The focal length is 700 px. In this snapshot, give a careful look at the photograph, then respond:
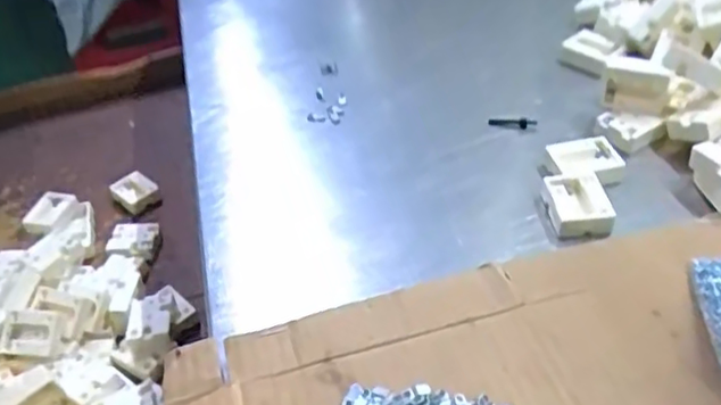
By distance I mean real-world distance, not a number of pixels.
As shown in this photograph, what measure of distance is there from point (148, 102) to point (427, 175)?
409mm

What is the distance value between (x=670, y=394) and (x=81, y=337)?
36.2 cm

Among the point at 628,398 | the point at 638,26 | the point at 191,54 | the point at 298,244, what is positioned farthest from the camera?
the point at 191,54

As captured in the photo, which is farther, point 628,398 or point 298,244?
point 298,244

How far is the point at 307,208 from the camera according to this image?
15.14 inches

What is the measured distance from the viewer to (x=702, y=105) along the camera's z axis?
397mm

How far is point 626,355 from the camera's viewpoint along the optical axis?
293mm

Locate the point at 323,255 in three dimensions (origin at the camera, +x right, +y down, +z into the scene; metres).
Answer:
(-0.019, 0.027, 0.356)

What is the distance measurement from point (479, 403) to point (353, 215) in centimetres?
13.3

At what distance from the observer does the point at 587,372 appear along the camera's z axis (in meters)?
0.289

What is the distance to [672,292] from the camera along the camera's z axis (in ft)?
1.027

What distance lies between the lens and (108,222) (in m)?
0.583

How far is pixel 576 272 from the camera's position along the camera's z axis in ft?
1.088

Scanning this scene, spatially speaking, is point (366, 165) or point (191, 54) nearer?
point (366, 165)

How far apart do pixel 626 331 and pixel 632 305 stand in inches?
0.57

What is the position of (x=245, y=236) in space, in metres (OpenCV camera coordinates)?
(-0.063, 0.018, 0.378)

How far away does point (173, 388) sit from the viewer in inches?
11.30

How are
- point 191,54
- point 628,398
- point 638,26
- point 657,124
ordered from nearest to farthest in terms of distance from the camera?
1. point 628,398
2. point 657,124
3. point 638,26
4. point 191,54

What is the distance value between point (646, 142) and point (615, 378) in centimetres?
17.2

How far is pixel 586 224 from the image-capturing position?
353mm

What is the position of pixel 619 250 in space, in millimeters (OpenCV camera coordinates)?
(126, 23, 339)

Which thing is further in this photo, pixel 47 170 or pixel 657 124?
pixel 47 170

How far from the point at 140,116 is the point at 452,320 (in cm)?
49.7
